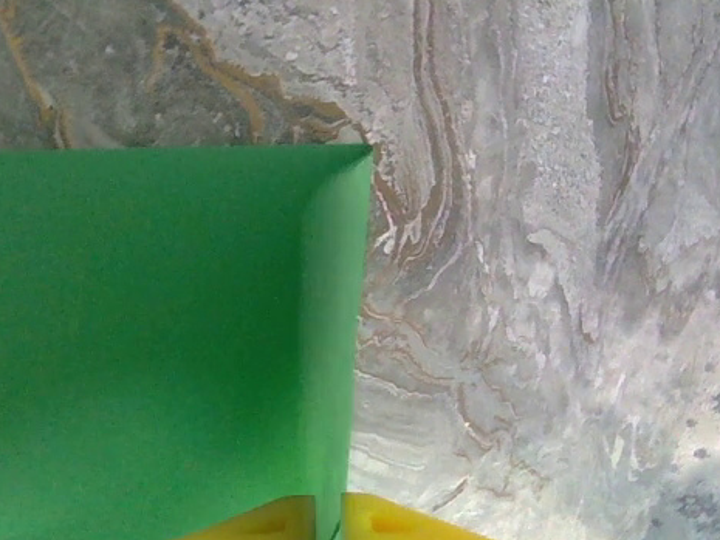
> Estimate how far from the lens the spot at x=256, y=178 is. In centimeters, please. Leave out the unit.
11.6
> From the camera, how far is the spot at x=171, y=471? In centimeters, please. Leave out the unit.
11.6
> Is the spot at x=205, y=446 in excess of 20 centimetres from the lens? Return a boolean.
False
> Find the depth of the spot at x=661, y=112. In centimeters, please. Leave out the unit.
31.4
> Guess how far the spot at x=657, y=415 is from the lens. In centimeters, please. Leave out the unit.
49.5
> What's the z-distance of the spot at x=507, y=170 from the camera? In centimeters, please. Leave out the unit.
20.6
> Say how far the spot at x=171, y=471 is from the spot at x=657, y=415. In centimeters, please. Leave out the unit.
47.4
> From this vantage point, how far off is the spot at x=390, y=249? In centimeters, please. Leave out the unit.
16.7
